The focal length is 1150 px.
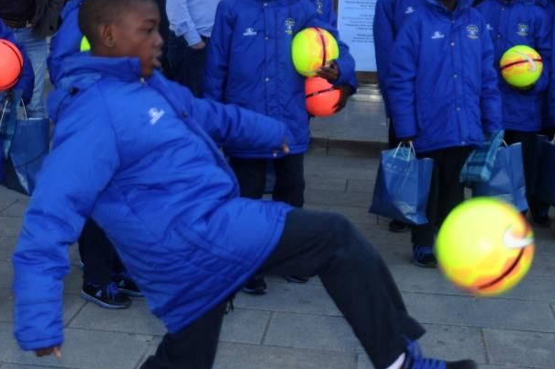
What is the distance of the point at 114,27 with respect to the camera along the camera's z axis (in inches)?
140

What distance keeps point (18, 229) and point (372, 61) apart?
5.29 m

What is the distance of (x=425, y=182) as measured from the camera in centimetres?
626

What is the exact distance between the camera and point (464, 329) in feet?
17.8

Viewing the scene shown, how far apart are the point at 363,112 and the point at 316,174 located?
6.86 feet

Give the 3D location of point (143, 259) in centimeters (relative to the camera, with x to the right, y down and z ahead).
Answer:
(-40, 22, 347)

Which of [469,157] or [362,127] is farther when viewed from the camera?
[362,127]

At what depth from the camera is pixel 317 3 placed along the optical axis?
6.45 m

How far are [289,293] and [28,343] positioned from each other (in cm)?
286

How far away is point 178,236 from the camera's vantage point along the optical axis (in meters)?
3.40

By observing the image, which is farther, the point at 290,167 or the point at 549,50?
the point at 549,50

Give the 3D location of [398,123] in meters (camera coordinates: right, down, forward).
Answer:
(0.67, -0.34, 6.34)

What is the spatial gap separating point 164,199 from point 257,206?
0.96 feet

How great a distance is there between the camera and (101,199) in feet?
11.3

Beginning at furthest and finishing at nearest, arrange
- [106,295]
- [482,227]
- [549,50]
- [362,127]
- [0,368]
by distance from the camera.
[362,127] > [549,50] > [106,295] > [0,368] > [482,227]

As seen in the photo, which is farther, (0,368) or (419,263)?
(419,263)

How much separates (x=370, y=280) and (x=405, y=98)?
117 inches

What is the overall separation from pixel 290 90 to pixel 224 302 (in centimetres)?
250

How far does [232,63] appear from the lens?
5.91 metres

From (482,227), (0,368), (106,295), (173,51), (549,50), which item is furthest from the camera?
(173,51)

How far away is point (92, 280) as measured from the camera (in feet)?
18.8

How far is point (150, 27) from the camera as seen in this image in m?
3.59

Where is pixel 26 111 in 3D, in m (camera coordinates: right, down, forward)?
(-1.29, -0.38, 5.94)
